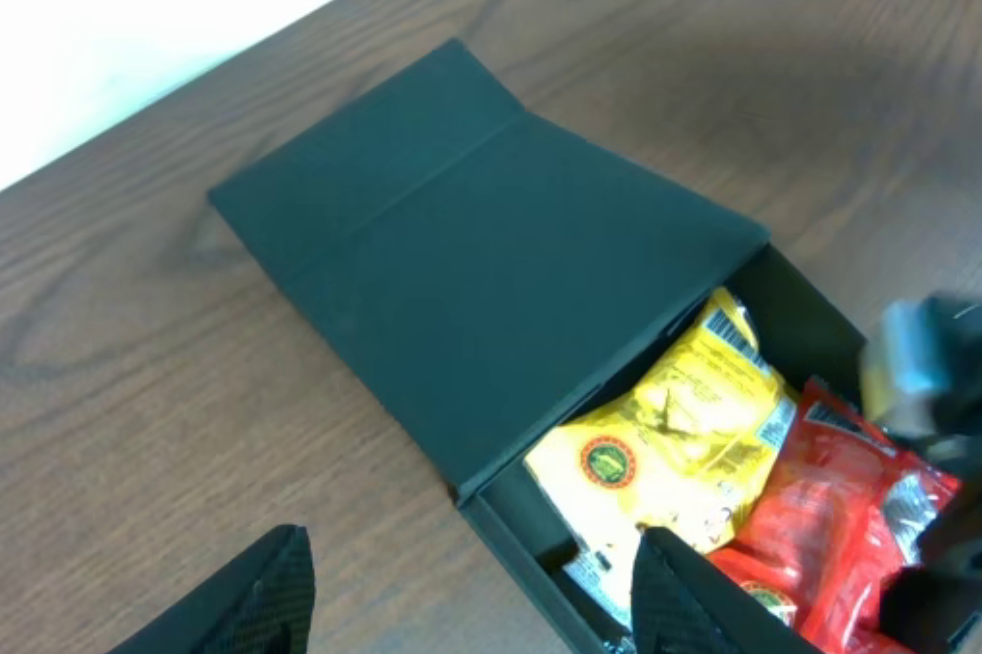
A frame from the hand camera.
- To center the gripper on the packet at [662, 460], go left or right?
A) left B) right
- B
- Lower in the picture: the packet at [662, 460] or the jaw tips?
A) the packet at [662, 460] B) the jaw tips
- B
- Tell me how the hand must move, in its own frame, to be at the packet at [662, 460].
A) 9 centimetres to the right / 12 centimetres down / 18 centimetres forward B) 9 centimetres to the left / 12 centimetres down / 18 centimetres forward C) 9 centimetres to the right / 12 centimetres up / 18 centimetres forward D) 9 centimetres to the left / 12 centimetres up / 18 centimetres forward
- A
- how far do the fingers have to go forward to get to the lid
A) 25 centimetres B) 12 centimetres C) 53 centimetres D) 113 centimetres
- A
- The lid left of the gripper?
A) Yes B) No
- B
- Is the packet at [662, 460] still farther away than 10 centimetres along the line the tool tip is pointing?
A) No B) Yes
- B
